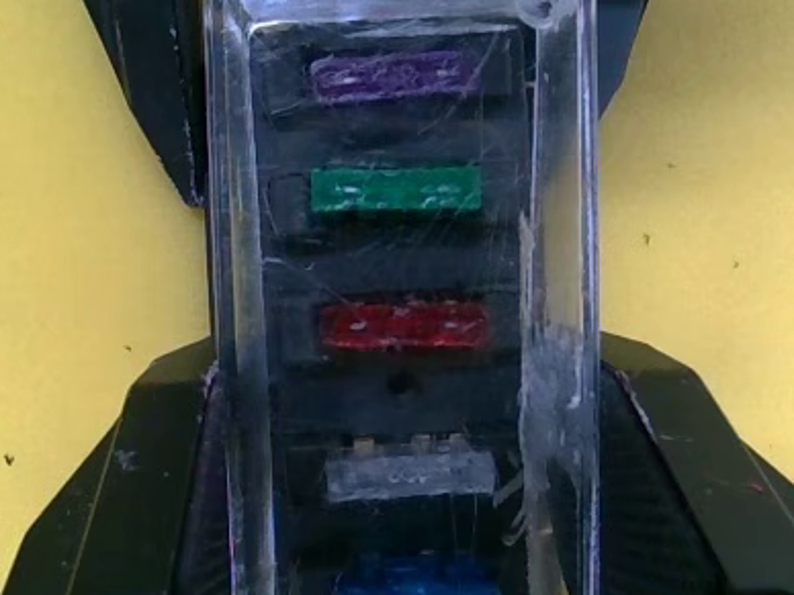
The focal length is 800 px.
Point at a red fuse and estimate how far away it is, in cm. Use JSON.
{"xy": [416, 326], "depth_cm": 8.8}
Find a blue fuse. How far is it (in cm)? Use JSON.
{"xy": [422, 591], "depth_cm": 8.6}
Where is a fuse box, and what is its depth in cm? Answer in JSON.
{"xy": [404, 101], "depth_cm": 8.8}
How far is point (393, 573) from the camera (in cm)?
8.7
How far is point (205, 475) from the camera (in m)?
0.070
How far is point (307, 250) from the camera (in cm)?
9.0
